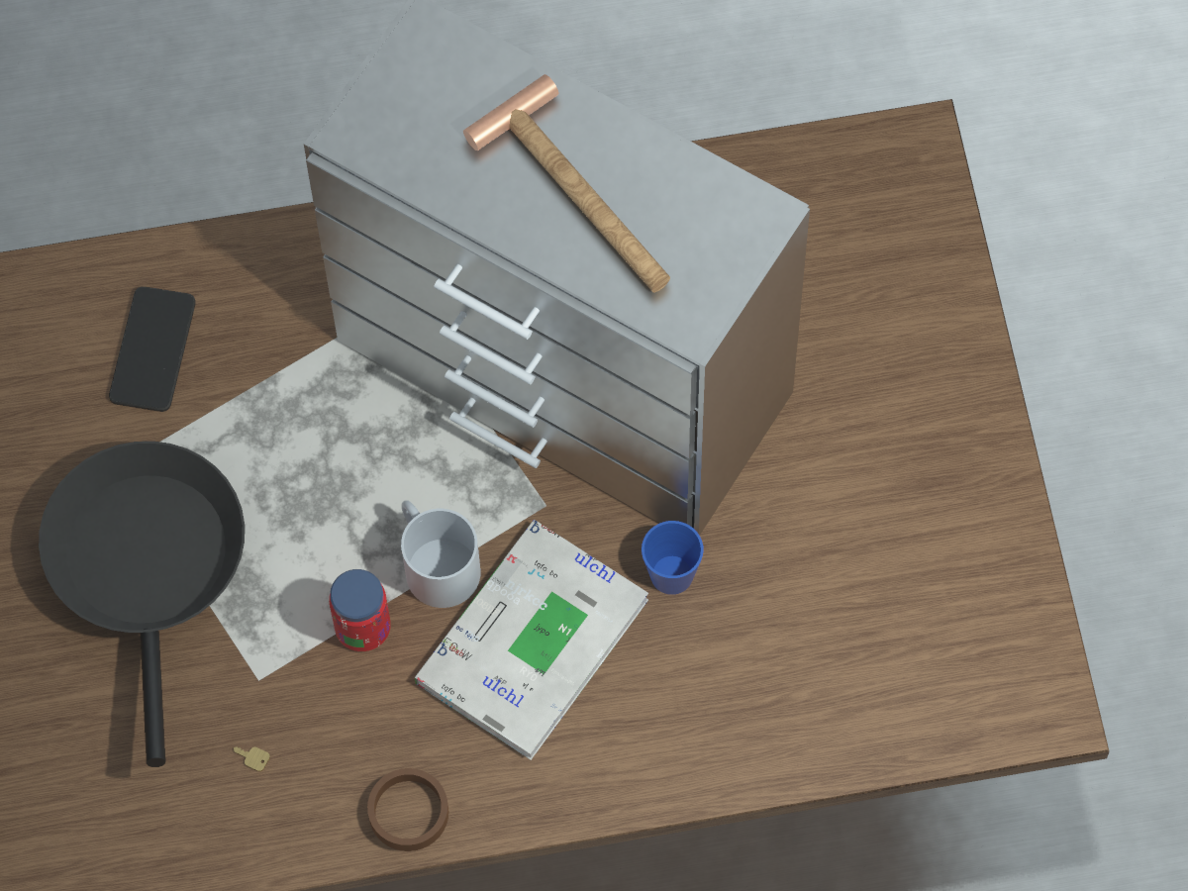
Tell me the distance from the viewpoint to the mug at (440, 555).
about 4.41 m
Has the hammer at (563, 173) got more than 9 m of space between it and the camera? Reply YES or NO.
NO
Is the separation between the pan at (143, 549) and the camera under 2.2 m? Reply YES or NO.
NO
Which lies at a shorter distance from the camera: the spot at pixel (496, 872) or the spot at pixel (354, 228)?
the spot at pixel (354, 228)
How far is the phone at (151, 348) to the mug at (440, 555)?
about 0.44 m
quick q: the phone at (151, 348) under 2.5 m from the cam? Reply YES or NO.
NO
